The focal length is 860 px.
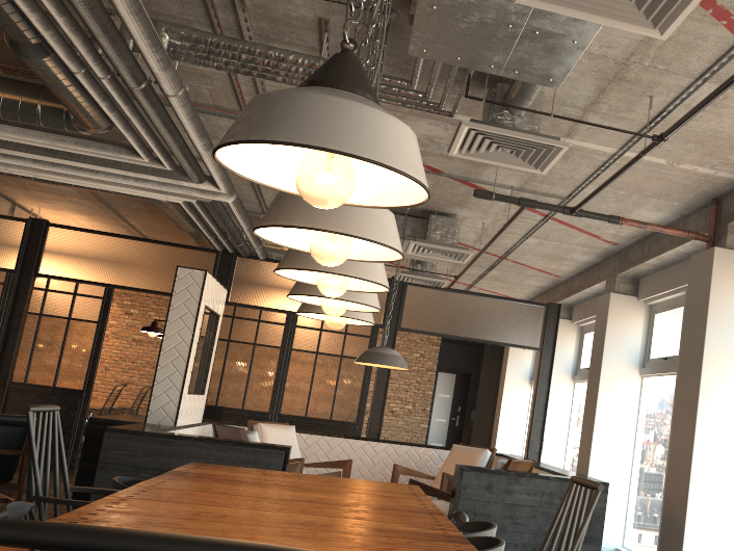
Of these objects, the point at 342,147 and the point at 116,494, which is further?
the point at 116,494

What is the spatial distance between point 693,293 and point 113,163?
177 inches

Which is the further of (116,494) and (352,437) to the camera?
(352,437)

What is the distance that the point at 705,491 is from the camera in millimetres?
5794

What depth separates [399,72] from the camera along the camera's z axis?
5164 millimetres

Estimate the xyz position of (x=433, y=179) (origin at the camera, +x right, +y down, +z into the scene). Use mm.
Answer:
(556, -803, 7349)

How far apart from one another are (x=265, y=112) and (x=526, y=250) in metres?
8.32

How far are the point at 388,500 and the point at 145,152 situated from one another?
3.76 m

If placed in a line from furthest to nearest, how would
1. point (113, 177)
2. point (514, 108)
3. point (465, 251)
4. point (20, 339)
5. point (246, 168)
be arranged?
point (20, 339) → point (465, 251) → point (113, 177) → point (514, 108) → point (246, 168)

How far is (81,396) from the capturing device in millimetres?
11557

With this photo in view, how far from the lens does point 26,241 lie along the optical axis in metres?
10.8

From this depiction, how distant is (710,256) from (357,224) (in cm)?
477

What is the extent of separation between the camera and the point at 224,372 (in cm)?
1166

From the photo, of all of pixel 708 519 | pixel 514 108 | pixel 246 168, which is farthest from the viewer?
pixel 708 519

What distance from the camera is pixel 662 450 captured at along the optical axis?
25.7ft

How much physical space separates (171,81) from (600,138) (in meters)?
2.56

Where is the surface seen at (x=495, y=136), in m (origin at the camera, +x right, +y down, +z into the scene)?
(0.71, -0.77, 4.81)

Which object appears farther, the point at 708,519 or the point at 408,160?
the point at 708,519

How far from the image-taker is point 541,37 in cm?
376

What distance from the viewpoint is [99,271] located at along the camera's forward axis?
35.2 ft

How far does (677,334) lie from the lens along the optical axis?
8.01 m

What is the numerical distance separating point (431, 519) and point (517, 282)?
873cm

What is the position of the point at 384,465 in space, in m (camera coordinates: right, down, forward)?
(0.21, 2.09, 9.75)
